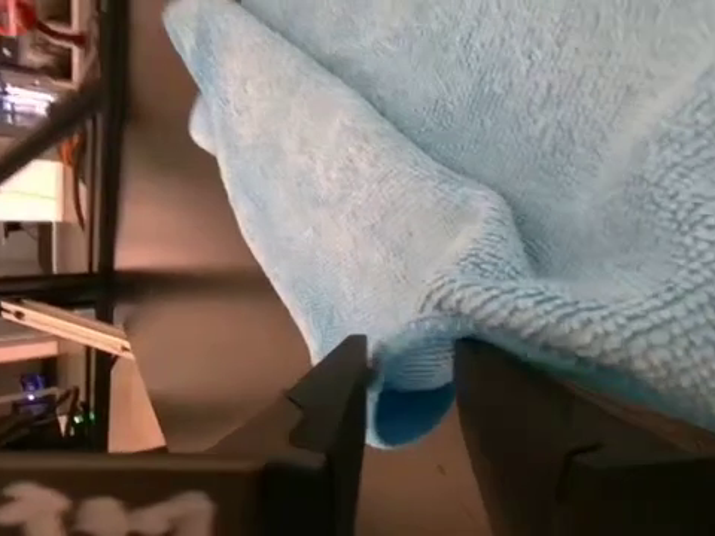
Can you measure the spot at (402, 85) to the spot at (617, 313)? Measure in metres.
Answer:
The spot at (402, 85) and the spot at (617, 313) sit about 0.097 m from each other.
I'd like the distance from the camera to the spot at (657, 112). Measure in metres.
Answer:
From the viewpoint of this photo, the spot at (657, 112) is 0.089 m away.
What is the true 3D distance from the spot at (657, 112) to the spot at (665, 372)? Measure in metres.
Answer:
As the crow flies, the spot at (657, 112) to the spot at (665, 372) is 0.048 m.
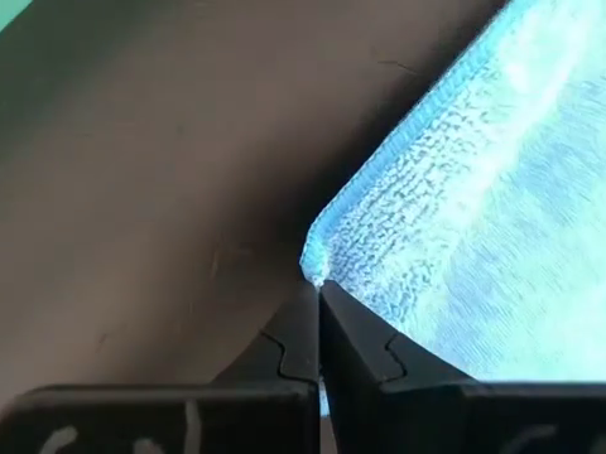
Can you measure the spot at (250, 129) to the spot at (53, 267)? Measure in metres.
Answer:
The spot at (250, 129) and the spot at (53, 267) sit about 0.098 m from each other.
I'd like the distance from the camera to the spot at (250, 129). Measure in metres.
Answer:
From the viewpoint of this photo, the spot at (250, 129) is 0.159 m away.
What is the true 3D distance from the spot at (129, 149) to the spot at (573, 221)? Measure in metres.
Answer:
As the crow flies, the spot at (129, 149) to the spot at (573, 221) is 0.177 m.
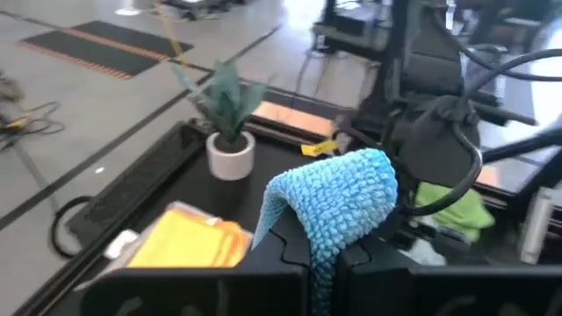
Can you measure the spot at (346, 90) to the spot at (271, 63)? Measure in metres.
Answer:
The spot at (346, 90) and the spot at (271, 63) sit about 0.890 m from each other.
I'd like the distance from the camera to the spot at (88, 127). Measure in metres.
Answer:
From the viewpoint of this photo, the spot at (88, 127) is 2.058 m away.
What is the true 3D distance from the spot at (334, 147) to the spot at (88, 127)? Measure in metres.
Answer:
As the crow flies, the spot at (334, 147) to the spot at (88, 127) is 2.075 m.
